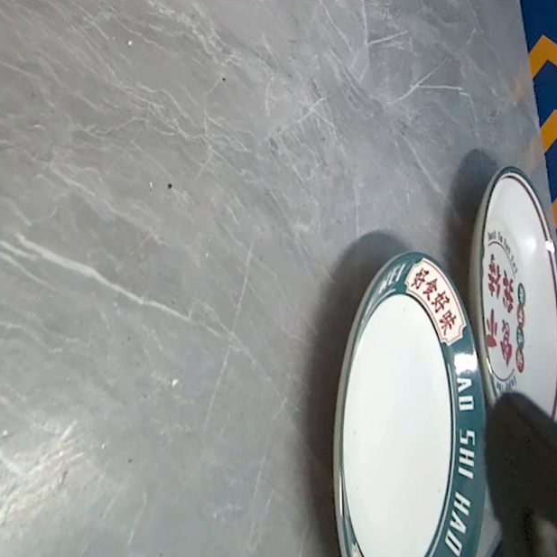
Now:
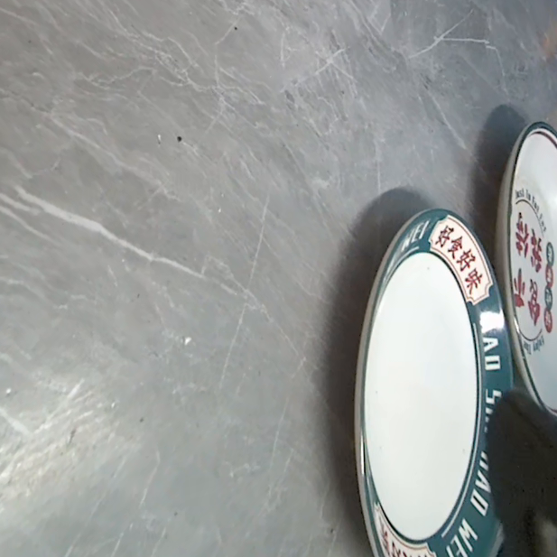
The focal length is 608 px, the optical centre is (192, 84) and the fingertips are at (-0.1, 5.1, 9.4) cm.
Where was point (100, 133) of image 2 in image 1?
[96, 181]
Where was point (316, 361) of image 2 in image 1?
[297, 402]
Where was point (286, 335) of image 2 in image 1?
[268, 376]
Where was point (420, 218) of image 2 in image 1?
[397, 261]
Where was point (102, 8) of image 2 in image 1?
[100, 62]
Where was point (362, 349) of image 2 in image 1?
[341, 390]
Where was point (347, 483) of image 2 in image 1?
[325, 524]
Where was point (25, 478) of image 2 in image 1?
[19, 518]
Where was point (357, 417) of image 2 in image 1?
[336, 458]
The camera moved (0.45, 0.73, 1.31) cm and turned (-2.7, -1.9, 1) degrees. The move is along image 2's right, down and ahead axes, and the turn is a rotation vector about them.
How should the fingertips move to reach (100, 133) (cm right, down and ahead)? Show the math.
Match in image 1: (96, 181)
Lens distortion: small, but non-square pixels can throw off triangulation
Depth: about 20.6 cm
Right of the camera: about -3.1 cm
Down from the camera: about 1.5 cm
Offset = (right, down, depth) - fingertips = (-3.1, 1.5, 20.6) - (-0.1, 5.1, 9.4) = (-3.0, -3.6, 11.2) cm
Between the fingers? no
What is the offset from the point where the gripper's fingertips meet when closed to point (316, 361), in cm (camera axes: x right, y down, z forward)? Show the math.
Match in image 1: (297, 402)
Lens distortion: small
Without the rotation = (297, 402) rotated by (2.7, 1.9, -1) degrees = (320, 366)
Disparity in y = 366 - 361 = 5 px, too small to triangulate
Depth: about 27.6 cm
Right of the camera: about 5.6 cm
Down from the camera: about 11.8 cm
Offset = (right, down, depth) - fingertips = (5.6, 11.8, 27.6) - (-0.1, 5.1, 9.4) = (5.7, 6.7, 18.2) cm
Between the fingers? no
